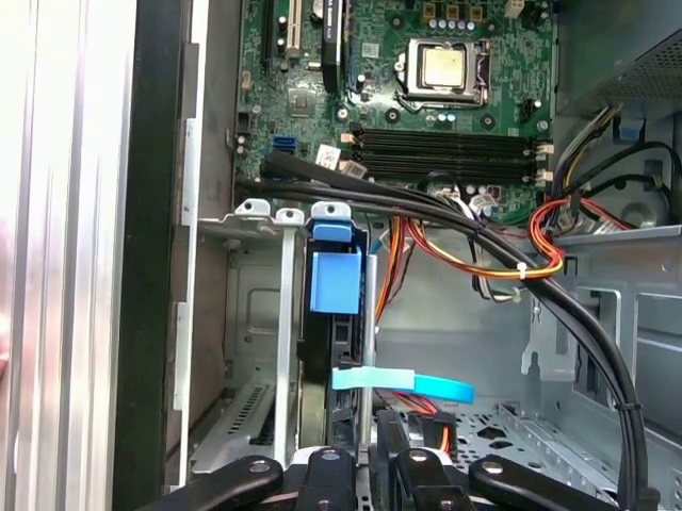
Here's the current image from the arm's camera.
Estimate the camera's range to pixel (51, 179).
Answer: about 337 mm
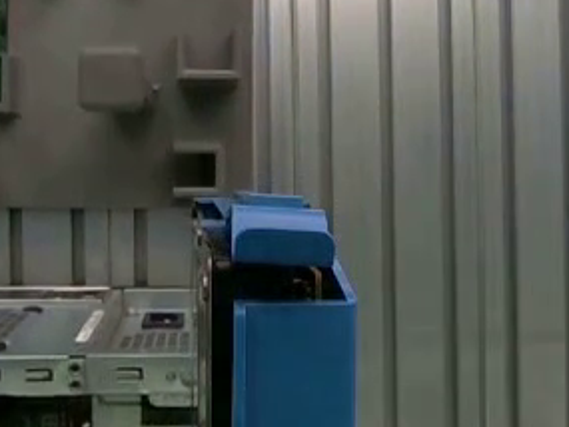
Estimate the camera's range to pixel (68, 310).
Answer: about 421 mm
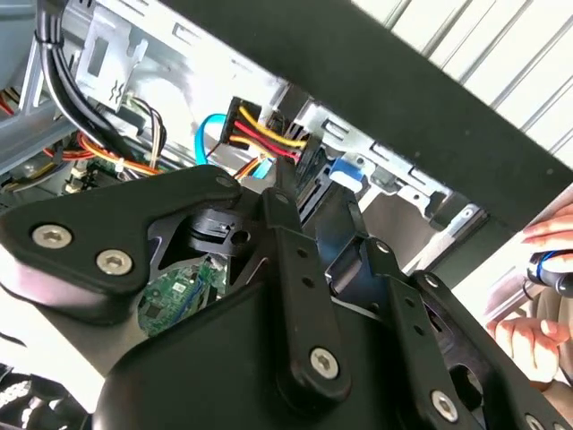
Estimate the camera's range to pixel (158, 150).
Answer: about 267 mm
